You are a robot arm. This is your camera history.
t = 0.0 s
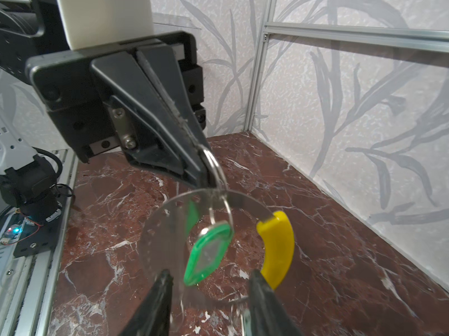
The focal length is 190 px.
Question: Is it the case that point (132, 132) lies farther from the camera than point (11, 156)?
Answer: no

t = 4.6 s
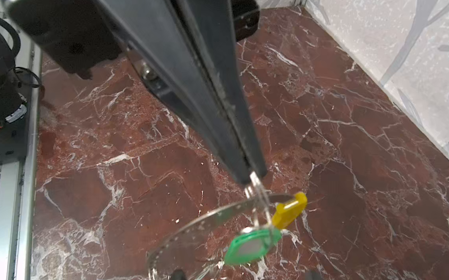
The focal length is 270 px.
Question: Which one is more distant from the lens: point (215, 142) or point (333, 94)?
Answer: point (333, 94)

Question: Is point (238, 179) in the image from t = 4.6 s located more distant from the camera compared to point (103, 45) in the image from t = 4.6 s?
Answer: no

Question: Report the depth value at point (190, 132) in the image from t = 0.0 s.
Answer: 85 millimetres

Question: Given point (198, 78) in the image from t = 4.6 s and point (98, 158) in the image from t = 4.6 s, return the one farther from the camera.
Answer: point (98, 158) in the image from t = 4.6 s

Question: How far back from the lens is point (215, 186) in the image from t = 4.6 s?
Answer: 430 millimetres

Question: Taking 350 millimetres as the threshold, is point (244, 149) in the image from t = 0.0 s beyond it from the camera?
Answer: yes

